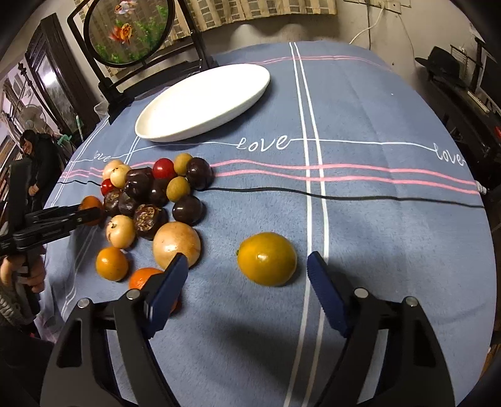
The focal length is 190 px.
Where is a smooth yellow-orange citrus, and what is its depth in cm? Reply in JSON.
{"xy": [266, 258], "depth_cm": 11.8}
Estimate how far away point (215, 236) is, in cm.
17.1
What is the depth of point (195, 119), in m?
0.287
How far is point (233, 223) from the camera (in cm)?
17.4
